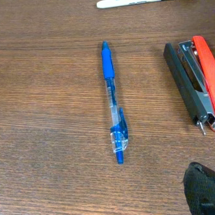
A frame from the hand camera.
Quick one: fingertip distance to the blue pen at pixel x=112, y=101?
124 mm
